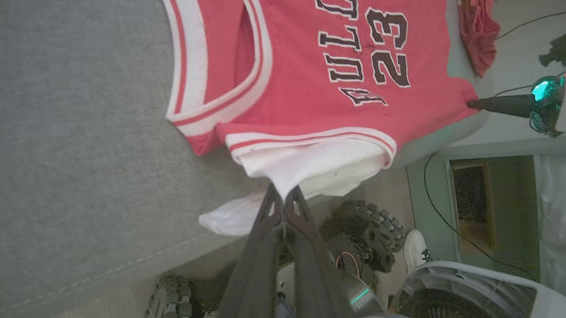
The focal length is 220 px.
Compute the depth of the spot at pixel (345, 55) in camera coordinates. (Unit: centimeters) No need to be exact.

23cm, roughly.

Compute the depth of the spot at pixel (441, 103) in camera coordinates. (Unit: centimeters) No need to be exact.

31cm, roughly.

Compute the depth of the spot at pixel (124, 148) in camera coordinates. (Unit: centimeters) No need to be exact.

13cm, roughly.

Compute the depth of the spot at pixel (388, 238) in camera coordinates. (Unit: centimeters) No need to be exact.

57cm, roughly.

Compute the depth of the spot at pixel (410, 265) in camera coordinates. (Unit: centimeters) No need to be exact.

82cm, roughly.

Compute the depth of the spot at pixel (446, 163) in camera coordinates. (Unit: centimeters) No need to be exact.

76cm, roughly.

